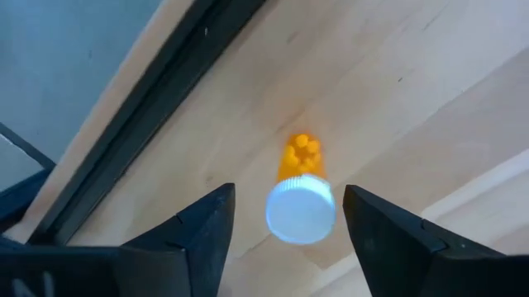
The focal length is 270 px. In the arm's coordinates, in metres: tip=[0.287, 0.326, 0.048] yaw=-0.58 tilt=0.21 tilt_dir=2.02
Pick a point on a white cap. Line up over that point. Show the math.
White cap: at (300, 203)
Where the gripper would land: (291, 197)
Error right in the image ≈ 0.005 m
Error up in the image ≈ 0.002 m
Image right, in the arm's axes = (cos(yaw), sin(yaw)) = (cos(-0.58), sin(-0.58)) = (0.836, -0.548)
Image up, in the arm's axes = (-sin(yaw), cos(yaw)) = (0.548, 0.836)
Move = error right × image right + error up × image up = 0.005 × (0.836, -0.548) + 0.002 × (0.548, 0.836) = (0.005, -0.001) m
Goal = tip + move = (0.287, 0.326) + (0.005, -0.001) = (0.292, 0.325) m
Length of the move = √(0.005² + (-0.001)²) = 0.005 m
Lined up before moving (within 0.02 m)? 0.005 < 0.02, so yes
